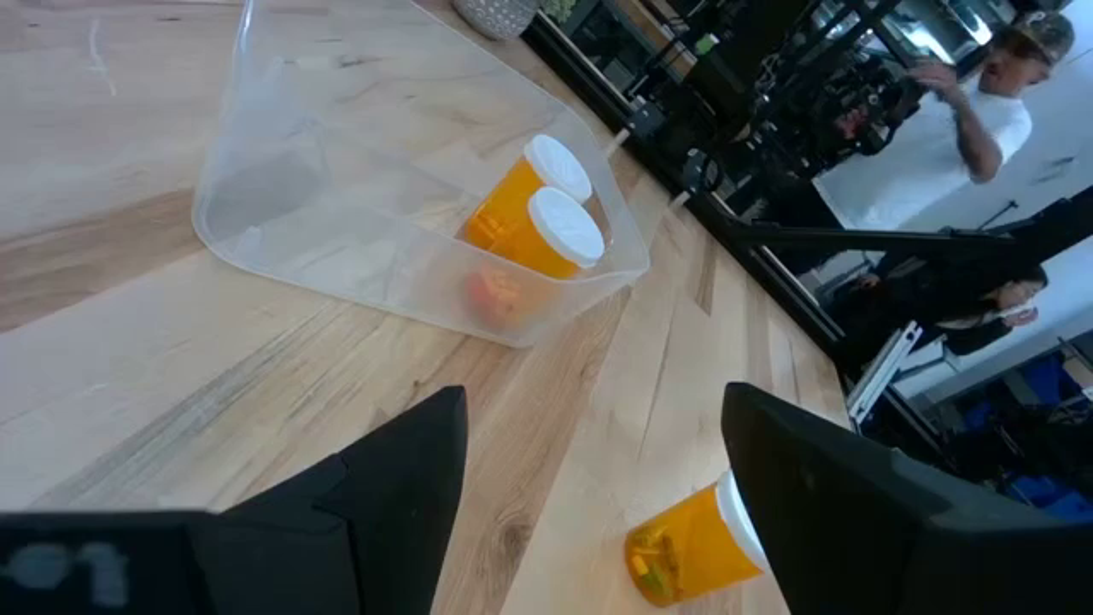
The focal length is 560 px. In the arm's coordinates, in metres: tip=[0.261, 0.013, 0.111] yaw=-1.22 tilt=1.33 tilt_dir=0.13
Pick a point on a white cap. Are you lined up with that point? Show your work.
White cap: pixel (564, 222)
Spot straight below the gripper: (324, 607)
Offset right in the picture ≈ 0.029 m
Offset up in the picture ≈ 0.162 m
Picture right, in the arm's axes = (cos(yaw), sin(yaw)) = (cos(-1.22), sin(-1.22)) = (0.344, -0.939)
Picture up, in the arm's axes = (-sin(yaw), cos(yaw)) = (0.939, 0.344)
Move = offset right × picture right + offset up × picture up = 0.029 × (0.344, -0.939) + 0.162 × (0.939, 0.344) = (0.162, 0.028) m
Target = tip + move = (0.261, 0.013) + (0.162, 0.028) = (0.423, 0.041) m
Distance to move = √(0.162² + 0.028²) = 0.164 m
Lined up (within 0.02 m)? 0.164 ≥ 0.02, so no
